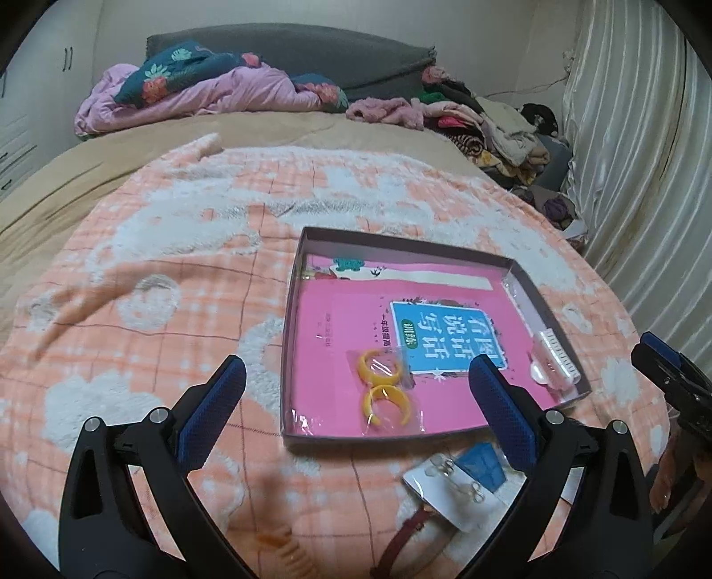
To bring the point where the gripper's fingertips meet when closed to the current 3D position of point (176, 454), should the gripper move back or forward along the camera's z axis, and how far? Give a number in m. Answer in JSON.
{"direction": "back", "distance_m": 0.078}

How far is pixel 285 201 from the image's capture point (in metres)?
0.403

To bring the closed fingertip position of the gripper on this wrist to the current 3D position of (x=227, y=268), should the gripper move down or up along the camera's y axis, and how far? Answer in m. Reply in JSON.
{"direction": "up", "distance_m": 0.050}

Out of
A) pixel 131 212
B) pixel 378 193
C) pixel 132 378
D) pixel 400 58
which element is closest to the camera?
pixel 132 378

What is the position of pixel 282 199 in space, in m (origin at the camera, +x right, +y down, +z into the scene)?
(-0.114, -0.133, 0.408)

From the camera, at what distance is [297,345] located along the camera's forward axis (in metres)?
0.226

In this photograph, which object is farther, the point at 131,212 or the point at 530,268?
the point at 530,268

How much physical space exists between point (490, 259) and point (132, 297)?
0.446 m

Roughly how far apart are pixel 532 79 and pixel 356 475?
262.8cm

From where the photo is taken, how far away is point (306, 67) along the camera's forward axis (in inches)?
54.77

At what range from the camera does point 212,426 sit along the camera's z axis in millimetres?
75

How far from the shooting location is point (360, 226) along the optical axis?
38.9 cm

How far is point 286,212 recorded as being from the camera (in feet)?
1.245

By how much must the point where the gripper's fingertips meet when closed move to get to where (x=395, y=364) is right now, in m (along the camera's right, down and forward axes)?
(0.034, 0.035, 0.095)

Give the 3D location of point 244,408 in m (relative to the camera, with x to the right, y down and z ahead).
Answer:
(-0.082, 0.092, 0.176)

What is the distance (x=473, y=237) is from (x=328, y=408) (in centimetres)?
39.3

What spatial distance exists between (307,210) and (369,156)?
0.372 meters

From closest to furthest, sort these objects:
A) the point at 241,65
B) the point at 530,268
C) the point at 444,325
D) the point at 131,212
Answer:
1. the point at 444,325
2. the point at 131,212
3. the point at 530,268
4. the point at 241,65

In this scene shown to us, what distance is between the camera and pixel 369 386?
20.5cm

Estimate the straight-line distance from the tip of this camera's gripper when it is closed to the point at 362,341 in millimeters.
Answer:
113

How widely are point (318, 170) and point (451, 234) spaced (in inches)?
11.87

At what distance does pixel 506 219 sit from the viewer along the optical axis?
0.583m

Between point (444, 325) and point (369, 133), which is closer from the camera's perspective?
point (444, 325)

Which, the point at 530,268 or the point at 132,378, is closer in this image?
the point at 132,378

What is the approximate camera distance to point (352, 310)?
269mm

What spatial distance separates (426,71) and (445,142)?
2.853 ft

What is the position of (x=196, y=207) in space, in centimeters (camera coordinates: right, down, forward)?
(-24.0, -11.5, 35.3)
